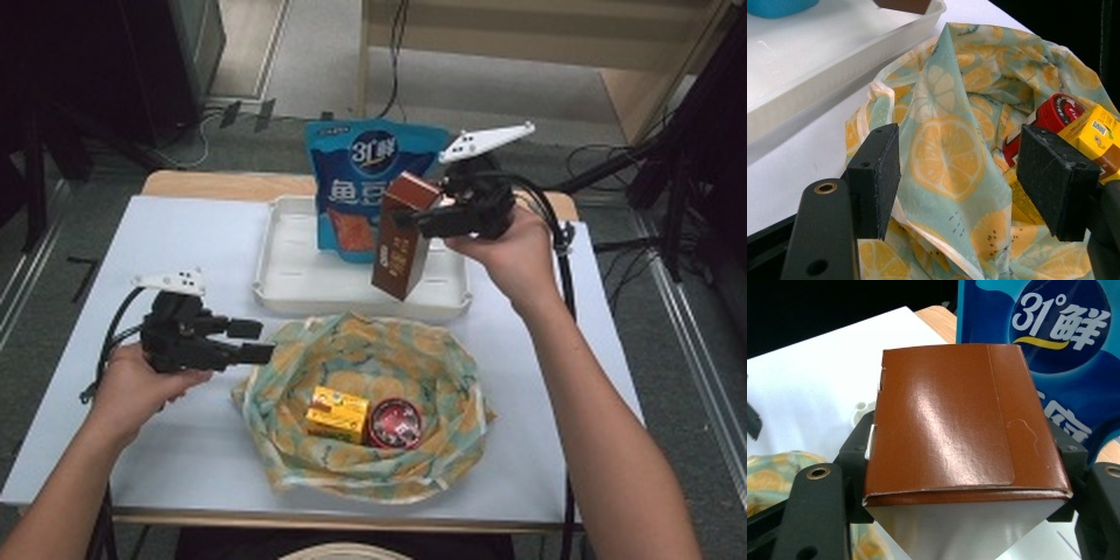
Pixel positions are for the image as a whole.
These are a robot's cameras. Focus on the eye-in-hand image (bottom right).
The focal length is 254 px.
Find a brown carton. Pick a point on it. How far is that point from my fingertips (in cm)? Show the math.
Where the fingertips would meet: at (957, 434), depth ≈ 11.2 cm
Brown carton: at (959, 425), depth ≈ 7.7 cm
Forward = object depth − fingertip depth = 7.7 − 11.2 = -3.5 cm
Right of the fingertips ≈ -0.2 cm
Down from the fingertips ≈ -0.5 cm
Total distance = √(forward² + right² + down²) = √((-3.5)² + (-0.2)² + (-0.5)²) = 3.5 cm
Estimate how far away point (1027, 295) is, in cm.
16.4
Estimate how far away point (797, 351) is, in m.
0.479
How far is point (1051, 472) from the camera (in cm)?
6.8
